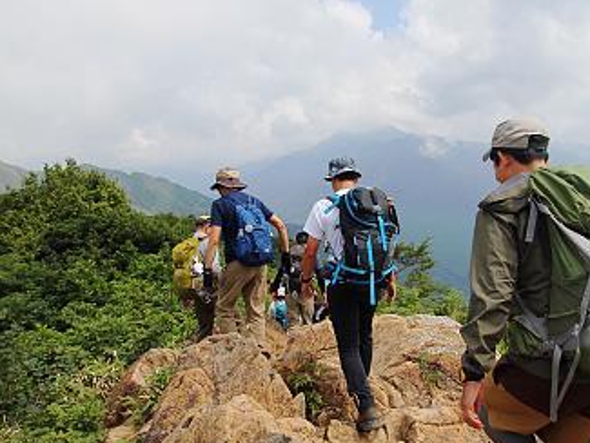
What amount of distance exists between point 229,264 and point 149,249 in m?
11.9

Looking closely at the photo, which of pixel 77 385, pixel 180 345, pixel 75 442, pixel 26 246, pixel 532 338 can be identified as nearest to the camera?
pixel 532 338

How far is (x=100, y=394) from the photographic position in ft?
21.5

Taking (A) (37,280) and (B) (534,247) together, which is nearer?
(B) (534,247)

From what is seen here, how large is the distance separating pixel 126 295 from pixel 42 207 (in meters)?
10.2

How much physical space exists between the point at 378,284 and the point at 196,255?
394 cm

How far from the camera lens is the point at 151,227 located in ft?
62.2

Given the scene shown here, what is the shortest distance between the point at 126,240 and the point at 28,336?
8.95 meters

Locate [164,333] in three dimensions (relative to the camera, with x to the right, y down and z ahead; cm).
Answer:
(-216, 190, 943)

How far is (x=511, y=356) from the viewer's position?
2.81 meters

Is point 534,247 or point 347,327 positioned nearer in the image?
point 534,247

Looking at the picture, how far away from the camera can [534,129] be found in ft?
10.1

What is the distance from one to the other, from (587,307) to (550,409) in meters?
0.57

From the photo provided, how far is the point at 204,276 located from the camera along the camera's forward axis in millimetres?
8008

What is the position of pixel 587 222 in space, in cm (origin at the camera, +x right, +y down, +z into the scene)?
(137, 1, 252)

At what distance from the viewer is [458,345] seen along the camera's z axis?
24.4ft

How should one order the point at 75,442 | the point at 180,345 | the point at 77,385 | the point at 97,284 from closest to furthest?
the point at 75,442 < the point at 77,385 < the point at 180,345 < the point at 97,284

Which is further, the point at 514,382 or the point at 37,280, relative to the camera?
the point at 37,280

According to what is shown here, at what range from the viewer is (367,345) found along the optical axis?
5.60 m

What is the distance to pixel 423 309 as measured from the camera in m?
13.3

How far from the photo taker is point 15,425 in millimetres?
5405

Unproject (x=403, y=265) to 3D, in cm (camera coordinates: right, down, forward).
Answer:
(451, 187, 2243)

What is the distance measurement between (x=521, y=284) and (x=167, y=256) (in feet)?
49.4
